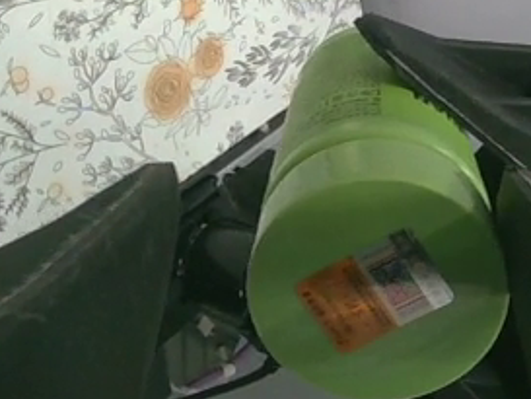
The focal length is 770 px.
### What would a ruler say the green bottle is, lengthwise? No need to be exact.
6 cm

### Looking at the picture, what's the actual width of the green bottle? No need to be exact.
4 cm

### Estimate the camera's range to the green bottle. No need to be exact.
14 cm

